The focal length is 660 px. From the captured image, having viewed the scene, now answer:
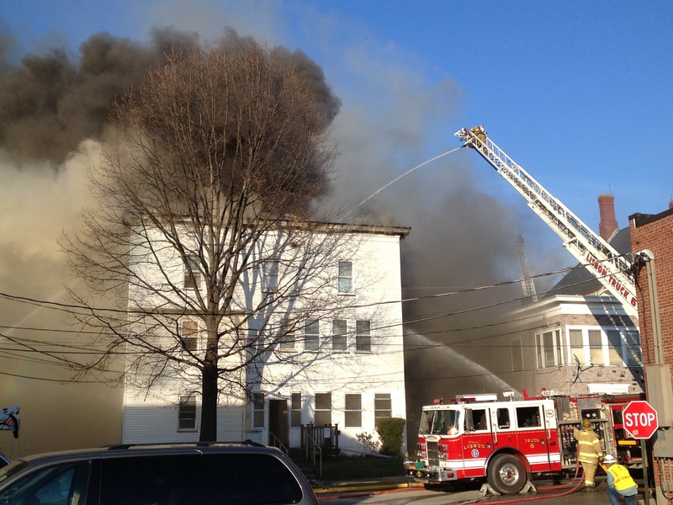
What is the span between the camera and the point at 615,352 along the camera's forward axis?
78.1 feet

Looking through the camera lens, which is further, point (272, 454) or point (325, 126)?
point (325, 126)

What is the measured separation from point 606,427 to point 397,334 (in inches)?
358

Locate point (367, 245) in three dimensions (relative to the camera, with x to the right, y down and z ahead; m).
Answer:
(1.11, -0.26, 23.61)

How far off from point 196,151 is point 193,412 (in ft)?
28.8

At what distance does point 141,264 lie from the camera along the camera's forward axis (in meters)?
21.2

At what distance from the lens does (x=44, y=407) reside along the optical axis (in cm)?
2141

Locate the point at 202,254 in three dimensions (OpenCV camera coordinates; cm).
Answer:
(-342, 5, 1672)

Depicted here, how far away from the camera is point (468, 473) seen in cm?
1395

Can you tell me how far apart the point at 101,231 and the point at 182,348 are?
3889 millimetres

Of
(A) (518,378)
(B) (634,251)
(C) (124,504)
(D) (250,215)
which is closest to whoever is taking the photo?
(C) (124,504)

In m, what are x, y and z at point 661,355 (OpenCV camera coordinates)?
(6.35, 2.01, 12.80)

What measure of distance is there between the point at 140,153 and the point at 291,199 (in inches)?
184

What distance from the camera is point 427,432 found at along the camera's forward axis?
15.1 metres

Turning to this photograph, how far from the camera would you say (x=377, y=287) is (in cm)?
2339

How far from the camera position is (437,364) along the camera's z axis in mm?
28172

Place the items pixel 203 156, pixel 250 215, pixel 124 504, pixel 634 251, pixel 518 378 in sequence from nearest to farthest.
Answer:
1. pixel 124 504
2. pixel 634 251
3. pixel 203 156
4. pixel 250 215
5. pixel 518 378

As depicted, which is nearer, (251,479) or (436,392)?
(251,479)

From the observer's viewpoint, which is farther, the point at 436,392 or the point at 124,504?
the point at 436,392

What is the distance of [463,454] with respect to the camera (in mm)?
14062

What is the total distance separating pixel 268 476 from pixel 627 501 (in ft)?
21.3

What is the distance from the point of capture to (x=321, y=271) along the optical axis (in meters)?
22.7

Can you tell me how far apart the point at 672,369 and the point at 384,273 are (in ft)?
38.6
